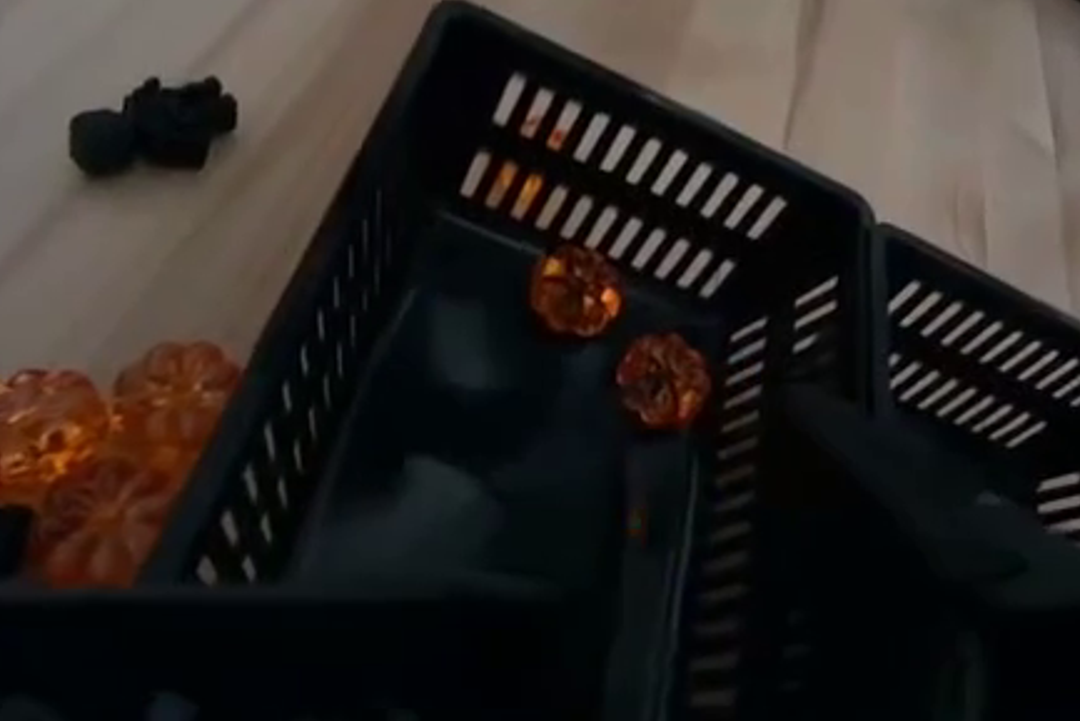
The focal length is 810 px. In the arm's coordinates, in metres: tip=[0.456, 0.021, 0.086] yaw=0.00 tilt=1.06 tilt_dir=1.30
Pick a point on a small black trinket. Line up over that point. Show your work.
Small black trinket: pixel (153, 120)
Going straight down, the gripper lands at: (526, 598)
Error right in the picture ~ -0.100 m
Error up in the picture ~ 0.087 m
Picture right, in the arm's axes = (cos(yaw), sin(yaw)) = (cos(0.00), sin(0.00)) = (1.000, 0.000)
Picture up, in the arm's axes = (-sin(yaw), cos(yaw)) = (0.000, 1.000)
Move = error right * picture right + error up * picture up = -0.100 * (1.000, 0.000) + 0.087 * (0.000, 1.000) = (-0.100, 0.087) m
Target = tip + move = (0.456, 0.021) + (-0.100, 0.087) = (0.356, 0.108) m
Distance to move = sqrt((-0.100)**2 + 0.087**2) = 0.133 m
Lined up before the move (within 0.02 m)? 0.133 >= 0.02, so no
